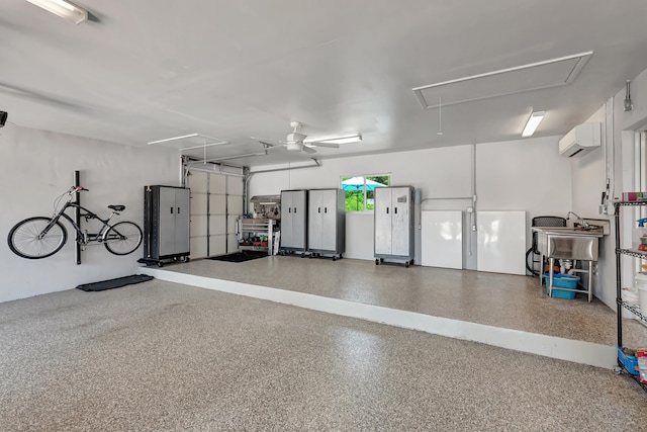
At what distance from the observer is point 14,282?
4.64 m

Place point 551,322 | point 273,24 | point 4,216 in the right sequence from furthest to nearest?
point 4,216 > point 551,322 > point 273,24

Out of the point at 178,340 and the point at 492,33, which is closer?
the point at 492,33

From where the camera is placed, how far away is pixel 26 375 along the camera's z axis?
2459mm

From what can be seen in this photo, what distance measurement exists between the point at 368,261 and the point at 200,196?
15.1 feet

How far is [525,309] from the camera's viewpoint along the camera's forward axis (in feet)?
11.6

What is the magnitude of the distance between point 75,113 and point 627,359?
262 inches

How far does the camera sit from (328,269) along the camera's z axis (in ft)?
19.6

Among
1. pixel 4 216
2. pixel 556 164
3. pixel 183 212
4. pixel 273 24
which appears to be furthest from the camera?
pixel 183 212

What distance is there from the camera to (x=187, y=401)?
6.95ft

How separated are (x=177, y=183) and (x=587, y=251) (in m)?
7.60

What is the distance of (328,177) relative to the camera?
777cm

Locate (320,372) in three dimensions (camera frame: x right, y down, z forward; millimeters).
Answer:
(-21, 1314, 2480)

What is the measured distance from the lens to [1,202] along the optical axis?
4508 mm

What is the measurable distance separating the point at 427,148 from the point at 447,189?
1001 millimetres

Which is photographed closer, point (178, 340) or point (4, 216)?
point (178, 340)

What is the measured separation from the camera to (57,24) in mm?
2191

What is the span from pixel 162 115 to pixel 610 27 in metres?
4.92

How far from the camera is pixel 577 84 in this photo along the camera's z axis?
3.21 meters

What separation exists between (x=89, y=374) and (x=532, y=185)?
6906 mm

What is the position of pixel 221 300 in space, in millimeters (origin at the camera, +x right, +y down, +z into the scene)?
(-1545, 1291, 4500)

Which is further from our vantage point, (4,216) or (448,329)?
(4,216)

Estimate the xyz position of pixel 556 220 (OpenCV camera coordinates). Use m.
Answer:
(4.13, 0.07, 5.25)
